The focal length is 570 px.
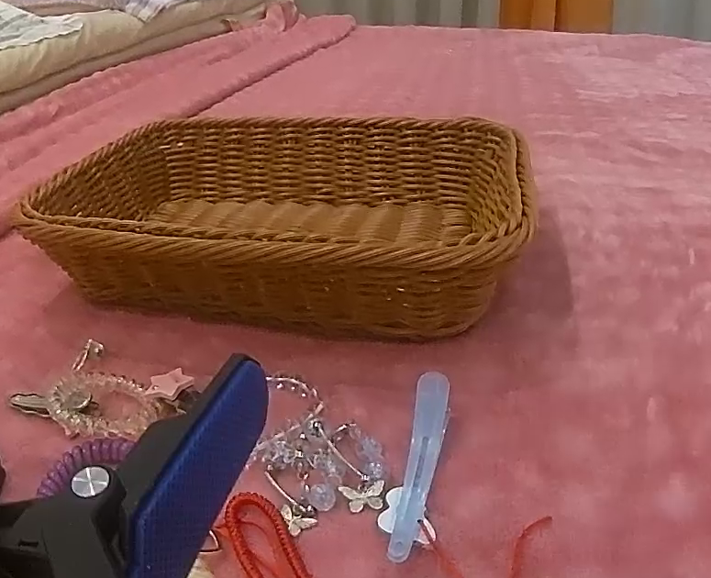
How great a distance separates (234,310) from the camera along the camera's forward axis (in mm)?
283

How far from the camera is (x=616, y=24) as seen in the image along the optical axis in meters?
1.748

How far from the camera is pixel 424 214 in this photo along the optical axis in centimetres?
36.6

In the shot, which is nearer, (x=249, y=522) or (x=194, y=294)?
(x=249, y=522)

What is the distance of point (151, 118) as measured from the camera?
0.611 metres

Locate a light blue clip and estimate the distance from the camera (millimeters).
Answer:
(418, 452), 200 millimeters

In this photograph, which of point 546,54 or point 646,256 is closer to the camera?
point 646,256

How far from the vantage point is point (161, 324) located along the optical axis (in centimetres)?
29.3

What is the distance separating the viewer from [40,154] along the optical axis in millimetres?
537

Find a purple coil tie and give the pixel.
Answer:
(79, 459)

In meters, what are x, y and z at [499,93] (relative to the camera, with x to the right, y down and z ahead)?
(0.180, -0.252, 0.680)

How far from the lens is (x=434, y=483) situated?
7.63 inches

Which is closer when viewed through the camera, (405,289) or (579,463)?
(579,463)

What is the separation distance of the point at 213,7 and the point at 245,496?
1.131 meters

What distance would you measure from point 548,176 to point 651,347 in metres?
0.224

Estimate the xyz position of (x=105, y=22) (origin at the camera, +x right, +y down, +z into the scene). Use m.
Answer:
(-0.423, -0.389, 0.765)

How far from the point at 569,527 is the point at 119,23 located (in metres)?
0.927

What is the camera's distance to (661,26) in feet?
5.548

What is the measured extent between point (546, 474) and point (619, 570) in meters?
0.047
